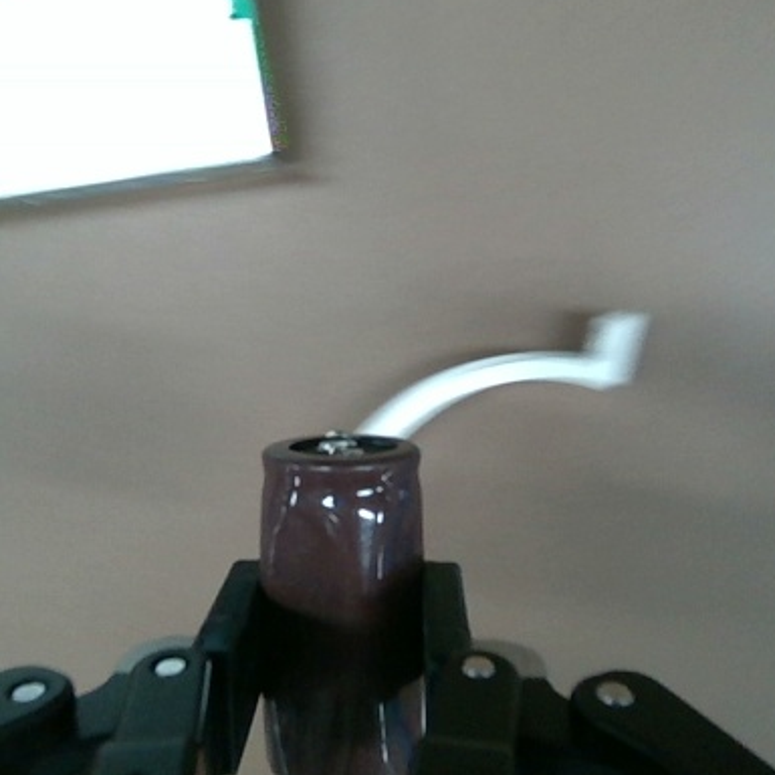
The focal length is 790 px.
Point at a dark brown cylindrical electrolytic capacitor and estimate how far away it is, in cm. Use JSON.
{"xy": [342, 560], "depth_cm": 13.4}
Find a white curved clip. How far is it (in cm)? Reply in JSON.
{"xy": [612, 350], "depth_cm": 26.8}
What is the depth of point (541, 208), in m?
0.29
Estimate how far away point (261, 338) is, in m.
0.30
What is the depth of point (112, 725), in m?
0.11
